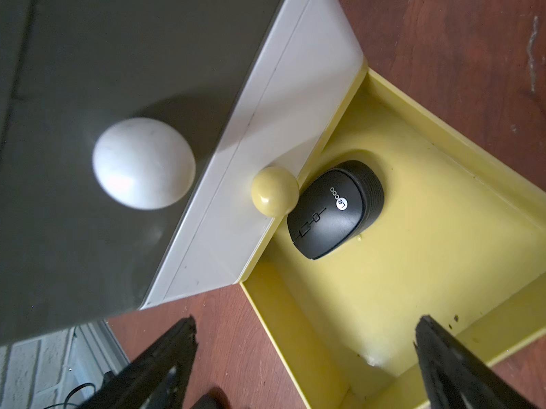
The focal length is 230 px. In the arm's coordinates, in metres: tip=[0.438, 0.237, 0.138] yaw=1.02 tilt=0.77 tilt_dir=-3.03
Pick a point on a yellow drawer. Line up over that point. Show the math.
Yellow drawer: pixel (473, 252)
Spot straight below the gripper: (380, 279)
Offset right in the image ≈ 0.068 m
Offset up in the image ≈ 0.025 m
Image right, in the arm's axes = (cos(yaw), sin(yaw)) = (cos(1.02), sin(1.02)) = (0.523, 0.852)
Image up, in the arm's axes = (-sin(yaw), cos(yaw)) = (-0.852, 0.523)
Move = offset right × image right + offset up × image up = 0.068 × (0.523, 0.852) + 0.025 × (-0.852, 0.523) = (0.014, 0.071) m
Goal = tip + move = (0.438, 0.237) + (0.014, 0.071) = (0.452, 0.308) m
Length of the move = √(0.014² + 0.071²) = 0.072 m
Already lined up (within 0.02 m)? 0.072 ≥ 0.02, so no
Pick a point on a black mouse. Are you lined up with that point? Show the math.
Black mouse: pixel (339, 206)
Spot straight below the gripper: (380, 279)
Offset right in the image ≈ -0.023 m
Offset up in the image ≈ 0.057 m
Image right, in the arm's axes = (cos(yaw), sin(yaw)) = (cos(1.02), sin(1.02)) = (0.523, 0.852)
Image up, in the arm's axes = (-sin(yaw), cos(yaw)) = (-0.852, 0.523)
Move = offset right × image right + offset up × image up = -0.023 × (0.523, 0.852) + 0.057 × (-0.852, 0.523) = (-0.061, 0.010) m
Goal = tip + move = (0.438, 0.237) + (-0.061, 0.010) = (0.377, 0.247) m
Length of the move = √((-0.061)² + 0.010²) = 0.062 m
Lined up (within 0.02 m)? 0.062 ≥ 0.02, so no
